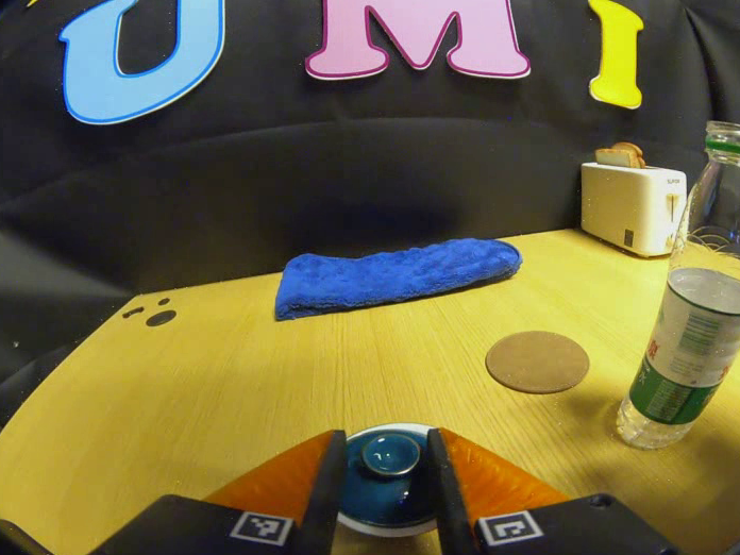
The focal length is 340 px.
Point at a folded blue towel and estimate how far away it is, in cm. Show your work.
Pixel: (393, 274)
Opposite edges: (279, 289), (520, 254)
Size in the image = sqrt((520 - 279)^2 + (289 - 254)^2) = 244 px
Real size ≈ 35.2 cm
Distance = focal length * real size / size in the image = 340 * 35.2 / 244 = 49.0 cm
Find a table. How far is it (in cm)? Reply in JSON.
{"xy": [207, 389], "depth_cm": 29.3}
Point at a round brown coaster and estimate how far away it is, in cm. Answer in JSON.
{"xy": [537, 362], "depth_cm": 26.9}
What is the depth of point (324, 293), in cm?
44.5
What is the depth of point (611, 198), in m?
0.485
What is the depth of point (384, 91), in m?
0.440
